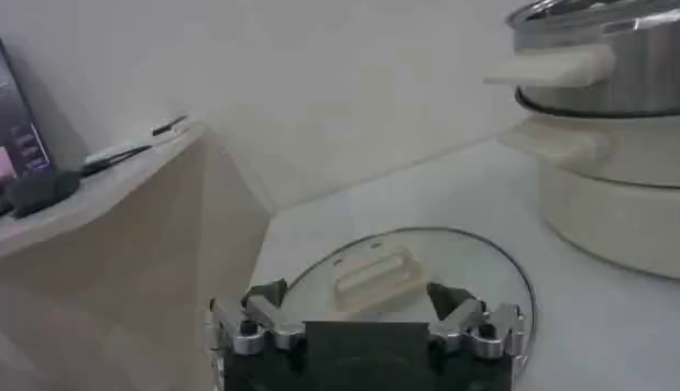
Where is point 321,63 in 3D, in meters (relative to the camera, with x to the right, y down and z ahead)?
(-0.030, -0.220, 0.603)

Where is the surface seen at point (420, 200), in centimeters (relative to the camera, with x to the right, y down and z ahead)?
(12.4, 0.8, 55.8)

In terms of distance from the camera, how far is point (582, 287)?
0.32 m

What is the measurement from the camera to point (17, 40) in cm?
56.9

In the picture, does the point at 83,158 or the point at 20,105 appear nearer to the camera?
the point at 20,105

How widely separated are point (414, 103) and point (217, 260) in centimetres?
49.6

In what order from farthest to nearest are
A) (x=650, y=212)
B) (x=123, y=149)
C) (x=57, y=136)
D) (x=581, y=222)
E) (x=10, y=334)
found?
1. (x=10, y=334)
2. (x=57, y=136)
3. (x=123, y=149)
4. (x=581, y=222)
5. (x=650, y=212)

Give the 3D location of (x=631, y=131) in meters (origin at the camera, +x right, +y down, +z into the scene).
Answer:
(0.204, -0.045, 0.253)

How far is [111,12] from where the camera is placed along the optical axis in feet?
1.83

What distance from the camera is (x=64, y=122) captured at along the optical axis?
0.62 m

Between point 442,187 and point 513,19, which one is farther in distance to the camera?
point 442,187

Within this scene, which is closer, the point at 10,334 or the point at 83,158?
the point at 83,158

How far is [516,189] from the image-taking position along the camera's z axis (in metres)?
0.49

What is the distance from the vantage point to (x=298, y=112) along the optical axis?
636 millimetres

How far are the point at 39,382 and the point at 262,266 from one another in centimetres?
74.7

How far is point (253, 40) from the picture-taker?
0.58m

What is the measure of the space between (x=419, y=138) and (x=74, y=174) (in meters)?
0.54

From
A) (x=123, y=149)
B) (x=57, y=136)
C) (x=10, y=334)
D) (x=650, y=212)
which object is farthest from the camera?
(x=10, y=334)

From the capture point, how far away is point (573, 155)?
27.5cm

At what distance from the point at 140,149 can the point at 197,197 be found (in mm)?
163

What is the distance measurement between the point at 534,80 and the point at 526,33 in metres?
0.07

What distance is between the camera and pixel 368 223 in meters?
0.55

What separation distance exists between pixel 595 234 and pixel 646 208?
0.177ft
